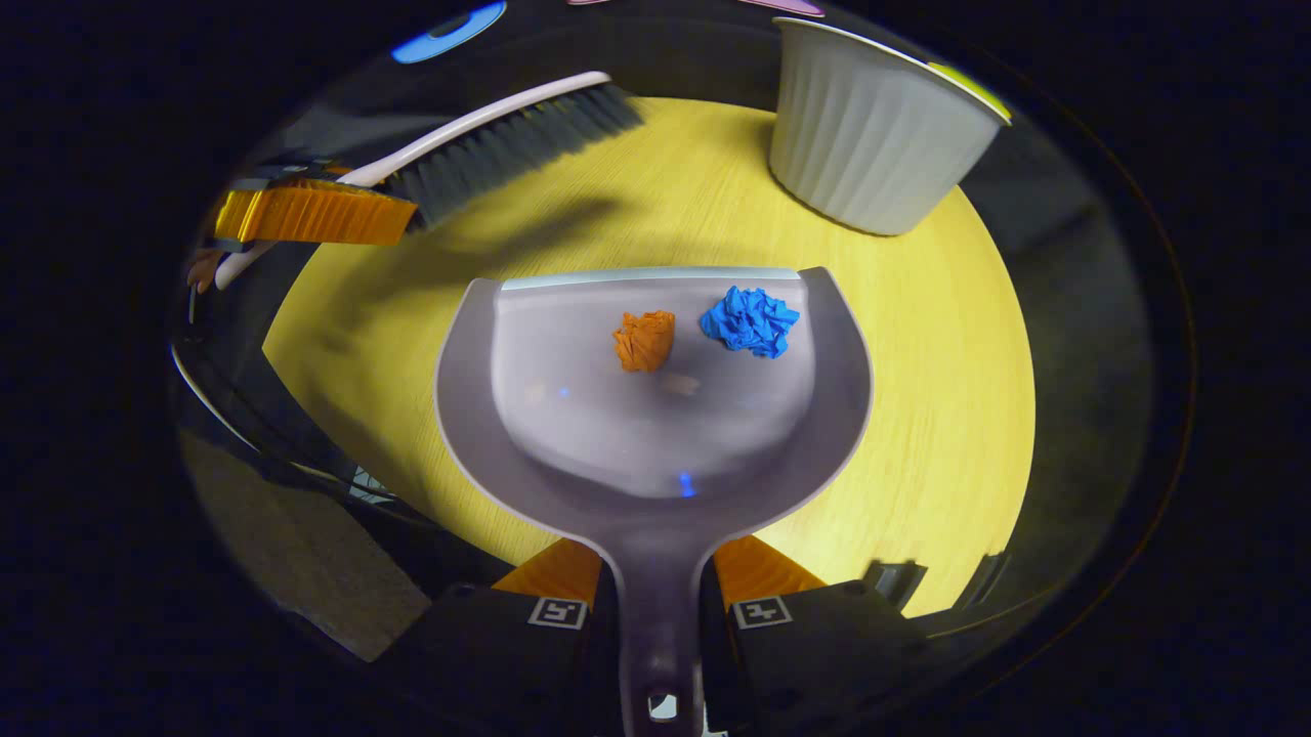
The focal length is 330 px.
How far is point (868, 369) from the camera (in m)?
0.131
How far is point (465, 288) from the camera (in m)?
0.234
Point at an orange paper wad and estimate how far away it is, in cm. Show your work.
Location: (645, 340)
Endpoints: (615, 341), (673, 341)
Span in pixels = 673 − 615 = 58 px
Real span ≈ 3.2 cm
Distance from the camera = focal length × real span / span in pixels = 330 × 3.2 / 58 = 18.2 cm
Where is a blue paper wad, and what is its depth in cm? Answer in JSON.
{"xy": [751, 319], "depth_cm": 16.9}
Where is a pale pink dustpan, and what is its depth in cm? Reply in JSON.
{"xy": [656, 431], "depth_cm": 16.8}
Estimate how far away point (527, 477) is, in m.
0.146
